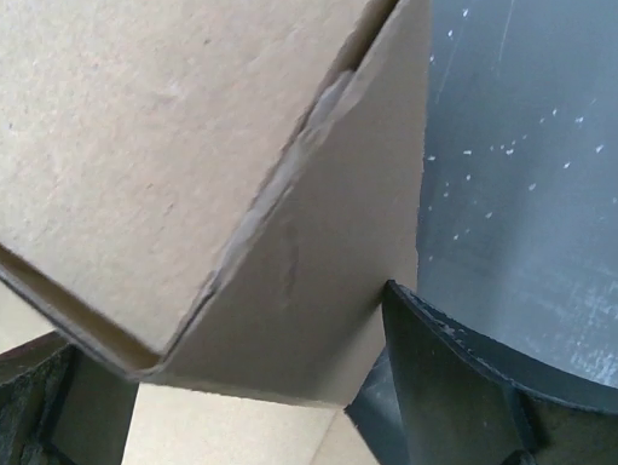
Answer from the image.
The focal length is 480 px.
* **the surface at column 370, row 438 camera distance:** 0.228 m
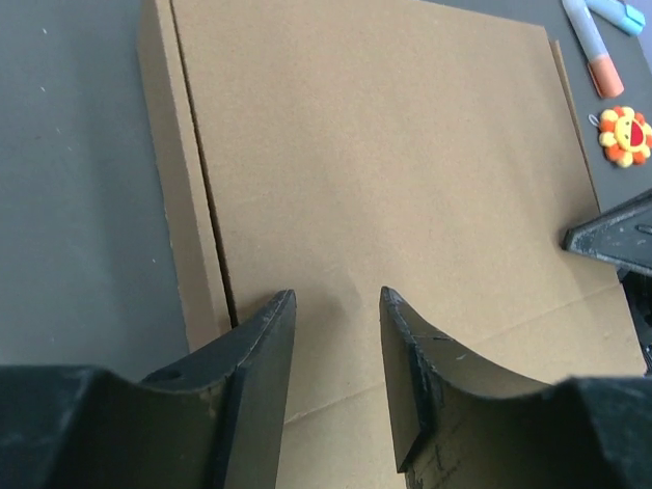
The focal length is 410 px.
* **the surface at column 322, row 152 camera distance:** 0.171 m
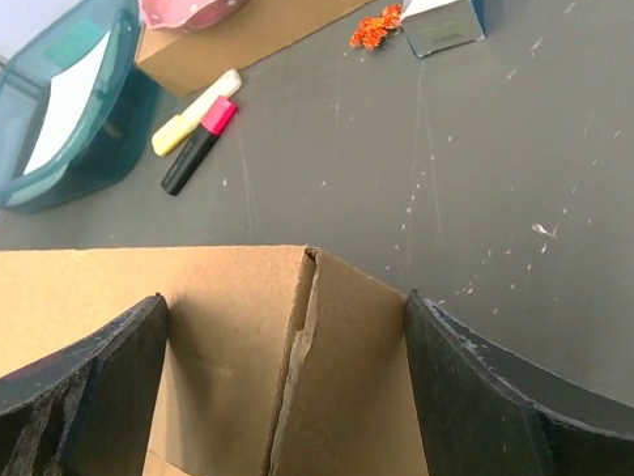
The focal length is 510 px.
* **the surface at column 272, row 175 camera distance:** 0.417 m
